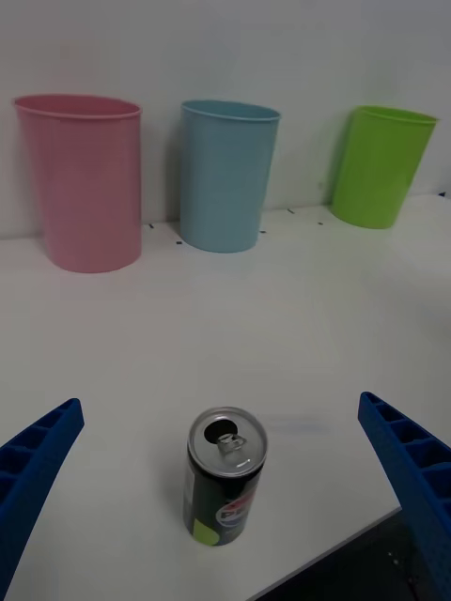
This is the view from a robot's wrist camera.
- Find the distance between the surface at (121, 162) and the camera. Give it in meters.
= 0.495
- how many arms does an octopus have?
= An octopus has eight arms.
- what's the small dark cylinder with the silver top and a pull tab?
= A soda can.
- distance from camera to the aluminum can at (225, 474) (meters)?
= 0.222
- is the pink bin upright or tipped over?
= The pink bin is standing upright.
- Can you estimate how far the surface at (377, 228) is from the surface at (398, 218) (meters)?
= 0.114
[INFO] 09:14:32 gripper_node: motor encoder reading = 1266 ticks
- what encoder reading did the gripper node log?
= 1266 ticks
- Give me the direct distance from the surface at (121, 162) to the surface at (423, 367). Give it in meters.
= 0.472
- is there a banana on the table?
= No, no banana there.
